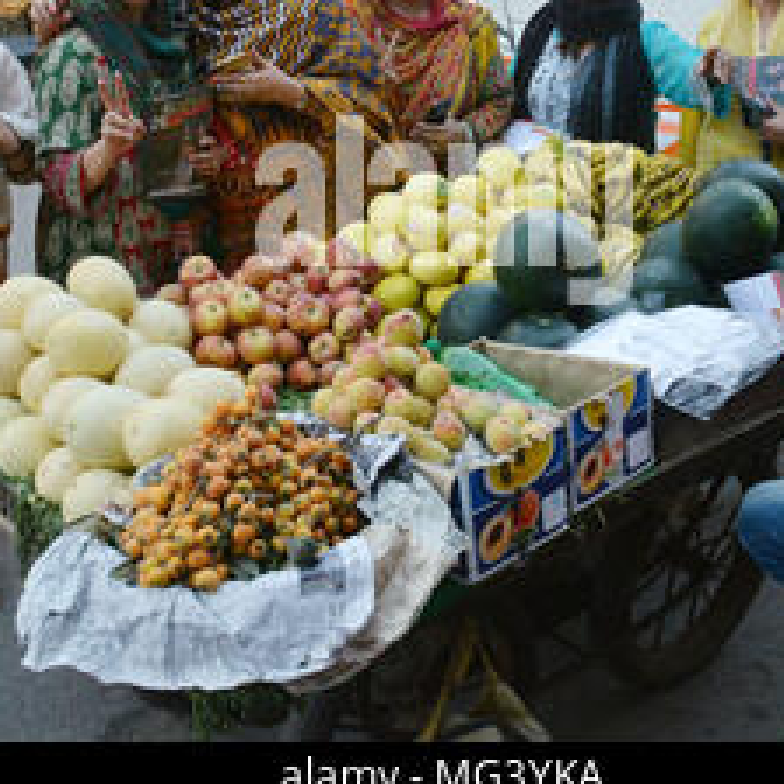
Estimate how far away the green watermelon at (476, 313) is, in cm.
286.5
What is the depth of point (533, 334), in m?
2.79
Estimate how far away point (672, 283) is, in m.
2.95
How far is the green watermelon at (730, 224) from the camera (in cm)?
300.4
